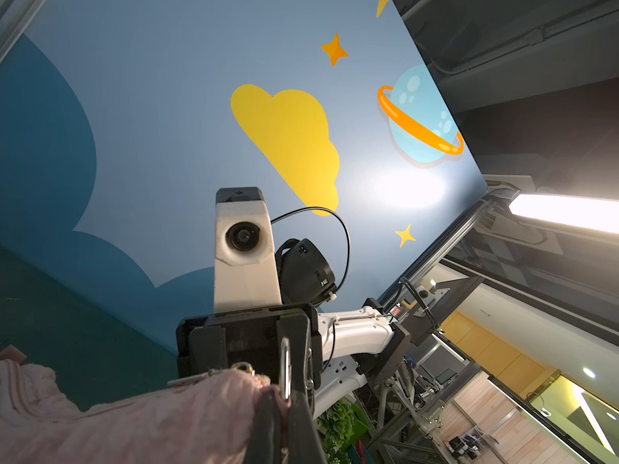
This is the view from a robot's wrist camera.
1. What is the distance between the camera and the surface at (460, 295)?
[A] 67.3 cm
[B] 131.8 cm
[A]
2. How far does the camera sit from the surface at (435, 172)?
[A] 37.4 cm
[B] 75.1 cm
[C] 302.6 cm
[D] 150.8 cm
[B]
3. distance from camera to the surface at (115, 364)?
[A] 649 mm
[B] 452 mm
[B]
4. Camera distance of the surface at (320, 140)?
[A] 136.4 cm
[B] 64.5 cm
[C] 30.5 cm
[B]
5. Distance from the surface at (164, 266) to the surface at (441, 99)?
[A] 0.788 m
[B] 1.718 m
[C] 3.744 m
[A]
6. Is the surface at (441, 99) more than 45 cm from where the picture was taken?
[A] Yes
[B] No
[A]
